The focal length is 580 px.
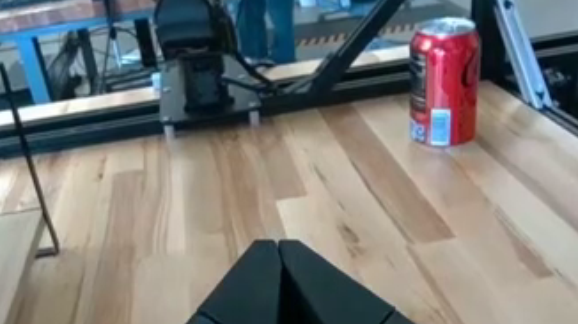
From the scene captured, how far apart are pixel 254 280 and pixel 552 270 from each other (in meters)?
0.408

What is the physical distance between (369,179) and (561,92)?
0.363 meters

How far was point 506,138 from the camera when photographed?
62.6cm

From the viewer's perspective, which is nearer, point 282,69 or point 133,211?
point 133,211

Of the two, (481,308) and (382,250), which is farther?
(382,250)

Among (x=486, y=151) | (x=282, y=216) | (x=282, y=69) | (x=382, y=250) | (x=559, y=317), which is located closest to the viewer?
(x=559, y=317)

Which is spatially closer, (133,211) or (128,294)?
(128,294)

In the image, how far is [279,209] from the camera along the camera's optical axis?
53.8cm

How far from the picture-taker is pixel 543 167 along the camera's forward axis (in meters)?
0.568

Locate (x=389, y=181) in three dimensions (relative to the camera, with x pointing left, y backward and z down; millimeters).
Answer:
(-95, -568, 19)

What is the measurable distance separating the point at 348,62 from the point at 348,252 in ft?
1.055

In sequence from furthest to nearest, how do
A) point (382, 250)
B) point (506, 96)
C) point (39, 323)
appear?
1. point (506, 96)
2. point (382, 250)
3. point (39, 323)

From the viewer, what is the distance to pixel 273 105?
28.85 inches

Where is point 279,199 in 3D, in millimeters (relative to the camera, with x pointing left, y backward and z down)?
(11, -554, 36)

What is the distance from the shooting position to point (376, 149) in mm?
631

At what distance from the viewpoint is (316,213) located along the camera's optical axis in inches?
20.87

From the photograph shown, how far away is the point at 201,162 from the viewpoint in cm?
63.8

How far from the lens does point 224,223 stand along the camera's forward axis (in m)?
0.524

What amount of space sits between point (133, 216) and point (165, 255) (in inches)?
3.17

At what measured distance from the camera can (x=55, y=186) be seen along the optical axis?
61.5 cm

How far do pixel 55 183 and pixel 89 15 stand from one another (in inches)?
45.82

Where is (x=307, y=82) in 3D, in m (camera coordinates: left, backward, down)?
(-0.021, -0.741, -0.101)
